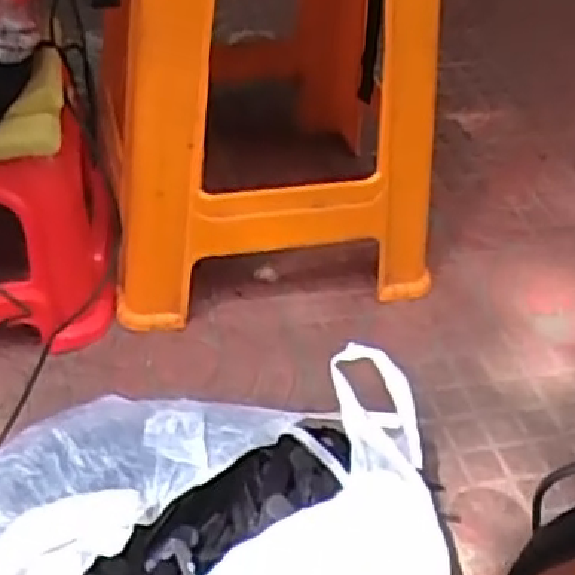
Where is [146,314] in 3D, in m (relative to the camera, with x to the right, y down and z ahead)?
(-0.156, 0.029, 1.032)

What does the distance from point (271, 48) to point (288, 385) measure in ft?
1.54

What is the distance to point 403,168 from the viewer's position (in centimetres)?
100.9

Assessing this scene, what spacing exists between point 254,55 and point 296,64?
0.185 ft

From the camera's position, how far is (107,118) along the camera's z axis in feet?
3.35

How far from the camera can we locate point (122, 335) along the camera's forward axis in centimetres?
102.5

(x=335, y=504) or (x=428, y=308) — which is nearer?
(x=335, y=504)

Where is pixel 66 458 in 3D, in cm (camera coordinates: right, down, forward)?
(-16.8, 12.9, 71.3)

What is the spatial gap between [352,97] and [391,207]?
0.22m

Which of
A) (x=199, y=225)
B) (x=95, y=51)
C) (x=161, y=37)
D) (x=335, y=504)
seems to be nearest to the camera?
(x=335, y=504)

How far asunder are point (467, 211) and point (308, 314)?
29.2 centimetres

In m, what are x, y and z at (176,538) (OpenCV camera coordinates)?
(-0.086, 0.193, 0.731)

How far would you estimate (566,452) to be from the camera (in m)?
0.98

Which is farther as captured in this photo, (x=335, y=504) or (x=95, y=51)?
(x=95, y=51)

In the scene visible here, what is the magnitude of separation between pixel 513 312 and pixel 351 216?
0.24m

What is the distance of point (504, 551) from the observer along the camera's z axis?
2.876 ft

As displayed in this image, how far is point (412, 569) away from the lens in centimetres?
69.0

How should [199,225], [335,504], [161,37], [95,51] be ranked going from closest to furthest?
1. [335,504]
2. [161,37]
3. [199,225]
4. [95,51]

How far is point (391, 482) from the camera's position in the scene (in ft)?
2.42

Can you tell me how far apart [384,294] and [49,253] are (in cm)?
39.1

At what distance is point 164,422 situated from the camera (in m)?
0.75

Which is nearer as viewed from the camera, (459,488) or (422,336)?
(459,488)

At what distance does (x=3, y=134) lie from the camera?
0.83 metres
